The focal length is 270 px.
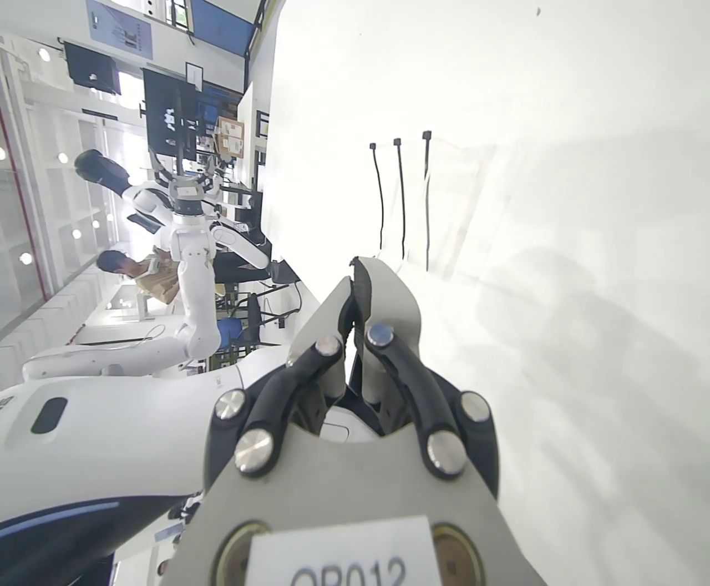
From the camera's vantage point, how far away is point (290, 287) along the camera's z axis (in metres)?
2.973

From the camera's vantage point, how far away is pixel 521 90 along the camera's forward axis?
0.149m

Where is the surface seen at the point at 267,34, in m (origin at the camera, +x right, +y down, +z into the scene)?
(-1.299, -3.419, 3.459)

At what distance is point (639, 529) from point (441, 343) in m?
0.120

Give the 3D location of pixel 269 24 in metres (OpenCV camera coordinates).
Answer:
(-1.226, -3.437, 3.341)

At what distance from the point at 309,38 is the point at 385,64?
1.012 ft

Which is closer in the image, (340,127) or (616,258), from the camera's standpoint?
(616,258)

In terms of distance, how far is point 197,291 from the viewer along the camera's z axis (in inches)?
27.30

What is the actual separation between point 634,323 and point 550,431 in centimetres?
6.9

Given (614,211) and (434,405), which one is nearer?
(434,405)

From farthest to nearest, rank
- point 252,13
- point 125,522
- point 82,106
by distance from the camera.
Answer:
point 82,106, point 252,13, point 125,522

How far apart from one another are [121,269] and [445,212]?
114.34 inches

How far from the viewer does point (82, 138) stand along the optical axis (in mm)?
4196

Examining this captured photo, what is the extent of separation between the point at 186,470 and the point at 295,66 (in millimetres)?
782

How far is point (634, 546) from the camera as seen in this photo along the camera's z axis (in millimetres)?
105

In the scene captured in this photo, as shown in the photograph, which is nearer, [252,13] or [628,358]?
[628,358]

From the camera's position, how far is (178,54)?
419.5cm

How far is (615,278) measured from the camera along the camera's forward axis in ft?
0.374

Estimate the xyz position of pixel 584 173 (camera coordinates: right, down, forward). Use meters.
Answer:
(0.111, -0.052, 0.124)

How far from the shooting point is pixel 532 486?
0.461ft

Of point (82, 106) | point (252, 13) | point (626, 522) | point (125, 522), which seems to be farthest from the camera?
point (82, 106)

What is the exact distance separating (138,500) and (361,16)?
28.49 inches

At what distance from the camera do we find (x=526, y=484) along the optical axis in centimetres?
14.3
